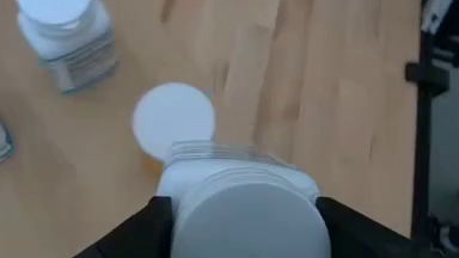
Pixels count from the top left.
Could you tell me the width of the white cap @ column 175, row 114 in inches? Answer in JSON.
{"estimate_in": 1.8}
